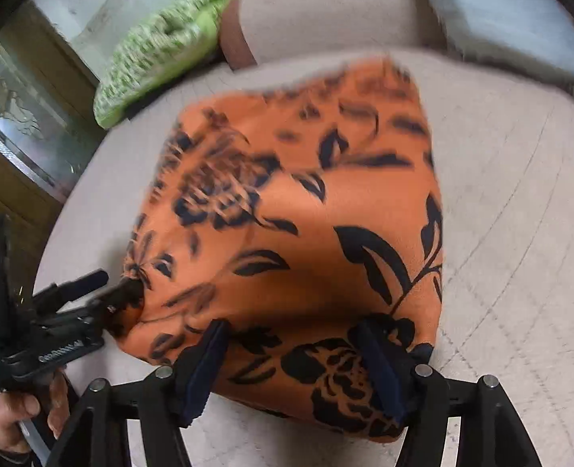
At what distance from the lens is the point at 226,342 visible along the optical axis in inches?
4.25

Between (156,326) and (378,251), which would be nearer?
(378,251)

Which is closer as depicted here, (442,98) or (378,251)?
(378,251)

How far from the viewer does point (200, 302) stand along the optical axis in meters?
0.12

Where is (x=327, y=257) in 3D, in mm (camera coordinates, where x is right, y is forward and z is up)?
(18, 108, -11)

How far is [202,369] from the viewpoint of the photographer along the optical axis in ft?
0.26

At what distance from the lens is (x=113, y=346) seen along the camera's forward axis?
0.20 metres

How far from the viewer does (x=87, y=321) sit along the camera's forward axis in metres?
0.12

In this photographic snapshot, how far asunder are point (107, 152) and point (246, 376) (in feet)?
2.47

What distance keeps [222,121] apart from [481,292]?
0.758 feet

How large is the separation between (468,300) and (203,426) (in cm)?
21.0

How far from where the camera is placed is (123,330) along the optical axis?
0.14 m

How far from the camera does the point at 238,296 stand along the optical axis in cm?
11.6

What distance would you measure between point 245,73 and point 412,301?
1.778 ft

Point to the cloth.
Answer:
[307, 215]

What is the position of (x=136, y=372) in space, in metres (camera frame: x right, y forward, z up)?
(-0.146, 0.178, -0.129)

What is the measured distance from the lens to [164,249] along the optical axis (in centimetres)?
15.1

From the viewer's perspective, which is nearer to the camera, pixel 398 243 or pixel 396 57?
pixel 398 243
